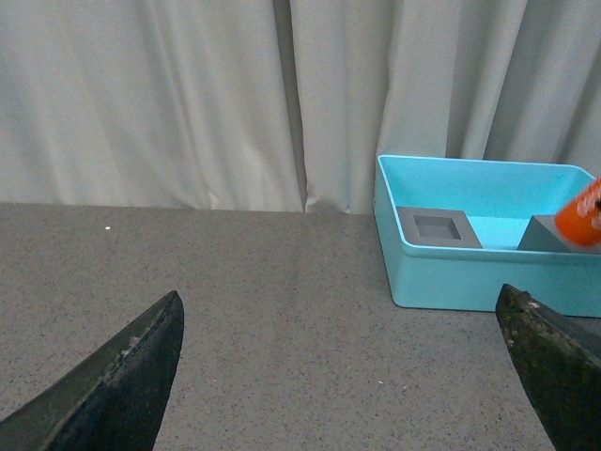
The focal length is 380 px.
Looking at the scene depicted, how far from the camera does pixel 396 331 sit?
0.435m

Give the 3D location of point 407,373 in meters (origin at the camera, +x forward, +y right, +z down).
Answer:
(0.388, 0.112, 0.148)

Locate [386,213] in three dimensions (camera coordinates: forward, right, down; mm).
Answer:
(517, 119, -24)

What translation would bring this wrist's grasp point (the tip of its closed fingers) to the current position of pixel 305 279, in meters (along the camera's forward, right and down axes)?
(0.405, -0.002, 0.046)

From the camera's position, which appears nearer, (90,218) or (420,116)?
(420,116)

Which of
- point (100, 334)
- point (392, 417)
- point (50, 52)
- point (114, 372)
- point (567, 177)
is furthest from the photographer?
point (567, 177)

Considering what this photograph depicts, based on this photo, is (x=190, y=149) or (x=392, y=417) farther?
(x=190, y=149)

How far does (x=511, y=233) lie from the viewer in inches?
23.93

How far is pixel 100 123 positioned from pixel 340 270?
1.397ft

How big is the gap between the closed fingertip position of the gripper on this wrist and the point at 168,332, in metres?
0.044

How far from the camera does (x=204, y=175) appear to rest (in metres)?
0.620

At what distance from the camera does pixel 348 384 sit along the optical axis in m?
0.377

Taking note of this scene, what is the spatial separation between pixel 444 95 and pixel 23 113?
2.068ft

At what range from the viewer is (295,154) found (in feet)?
1.962

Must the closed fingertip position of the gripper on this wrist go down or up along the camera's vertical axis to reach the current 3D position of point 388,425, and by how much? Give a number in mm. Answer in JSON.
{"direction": "down", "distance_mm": 160}

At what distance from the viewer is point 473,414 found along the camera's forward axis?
352 millimetres

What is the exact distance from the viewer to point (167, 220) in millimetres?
622

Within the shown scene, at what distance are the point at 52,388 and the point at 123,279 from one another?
0.474 metres

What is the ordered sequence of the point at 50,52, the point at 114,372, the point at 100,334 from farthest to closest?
the point at 50,52 > the point at 100,334 > the point at 114,372

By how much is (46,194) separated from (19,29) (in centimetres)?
26.2

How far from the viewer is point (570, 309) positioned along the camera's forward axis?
0.450 metres

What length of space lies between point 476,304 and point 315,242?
23.8 cm

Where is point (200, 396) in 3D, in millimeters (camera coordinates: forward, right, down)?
(362, -96, 161)

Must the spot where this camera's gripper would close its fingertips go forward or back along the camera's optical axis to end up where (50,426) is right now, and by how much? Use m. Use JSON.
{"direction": "back", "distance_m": 0.044}

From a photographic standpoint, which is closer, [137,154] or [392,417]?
[392,417]

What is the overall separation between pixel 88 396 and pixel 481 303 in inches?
18.39

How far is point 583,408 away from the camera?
2.88 inches
